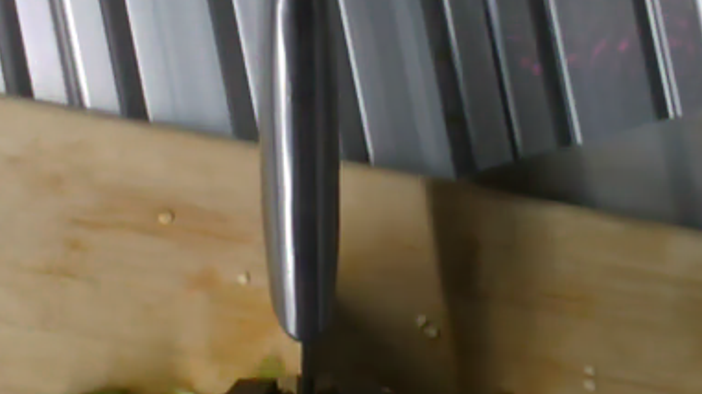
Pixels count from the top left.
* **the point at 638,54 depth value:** 297 mm
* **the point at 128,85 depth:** 292 mm
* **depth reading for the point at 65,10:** 291 mm
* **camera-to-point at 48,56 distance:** 290 mm
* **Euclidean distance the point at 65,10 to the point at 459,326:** 176 mm
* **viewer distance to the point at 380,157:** 291 mm
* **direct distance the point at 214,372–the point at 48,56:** 127 mm
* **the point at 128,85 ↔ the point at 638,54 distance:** 181 mm
